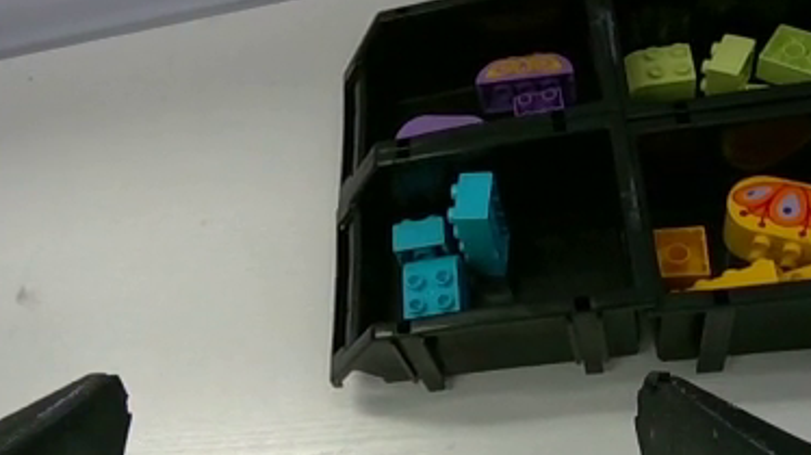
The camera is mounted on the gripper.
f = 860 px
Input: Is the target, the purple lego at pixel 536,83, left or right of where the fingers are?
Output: right
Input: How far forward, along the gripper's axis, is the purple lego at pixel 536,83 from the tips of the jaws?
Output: 375 millimetres
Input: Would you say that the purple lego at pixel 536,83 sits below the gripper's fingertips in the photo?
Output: no
